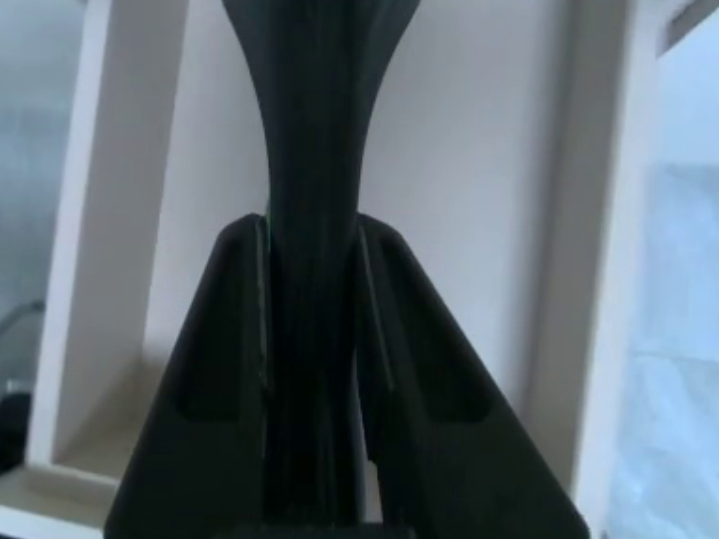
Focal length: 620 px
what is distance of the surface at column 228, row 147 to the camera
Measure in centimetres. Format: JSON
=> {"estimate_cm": 52.8}
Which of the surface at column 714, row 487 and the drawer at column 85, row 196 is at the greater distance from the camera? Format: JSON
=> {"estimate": "surface at column 714, row 487"}
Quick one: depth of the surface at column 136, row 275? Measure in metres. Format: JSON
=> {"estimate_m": 0.499}
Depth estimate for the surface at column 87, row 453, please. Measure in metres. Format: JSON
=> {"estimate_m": 0.416}
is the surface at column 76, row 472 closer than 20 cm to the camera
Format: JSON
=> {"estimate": false}
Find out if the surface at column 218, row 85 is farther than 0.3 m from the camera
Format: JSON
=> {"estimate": true}
